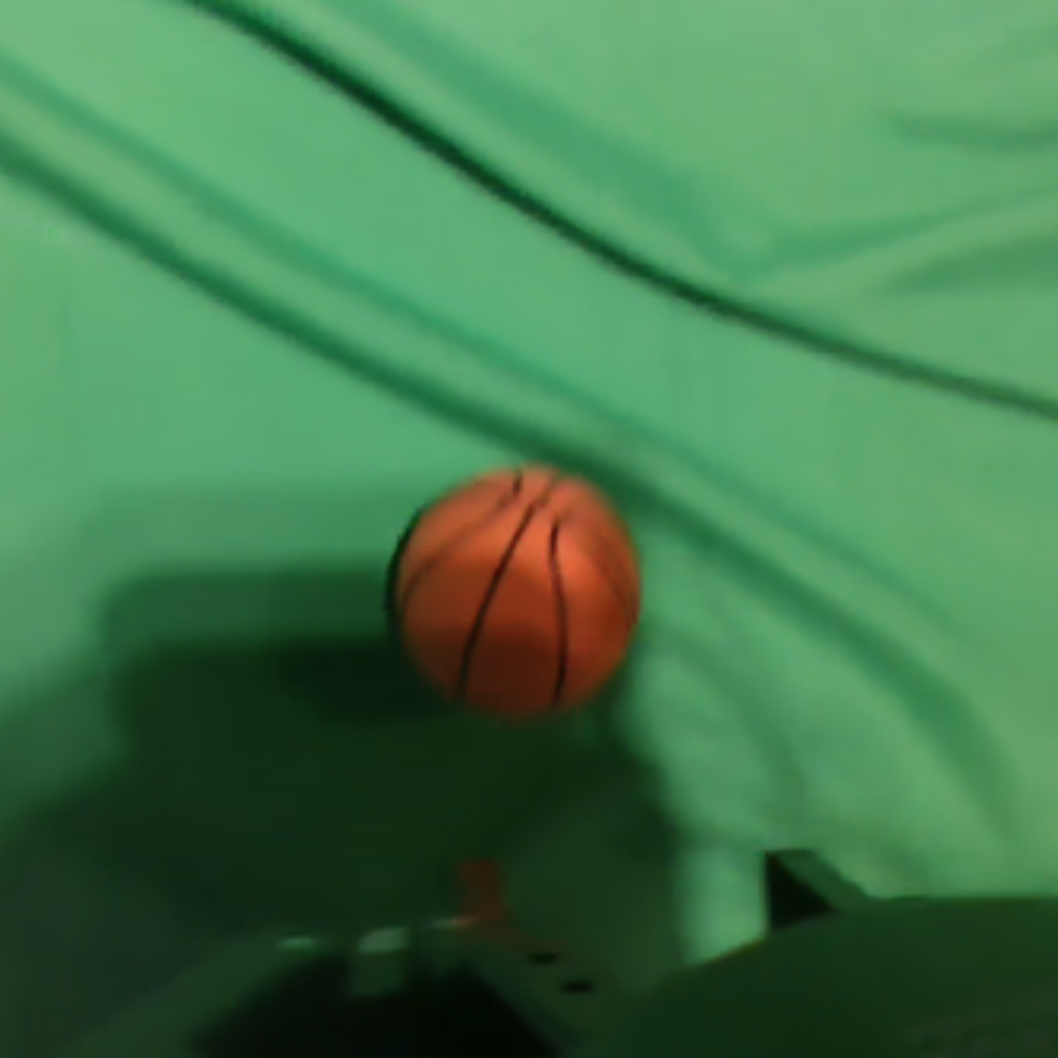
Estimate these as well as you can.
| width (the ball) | 6.0 cm. |
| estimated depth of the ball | 32.9 cm. |
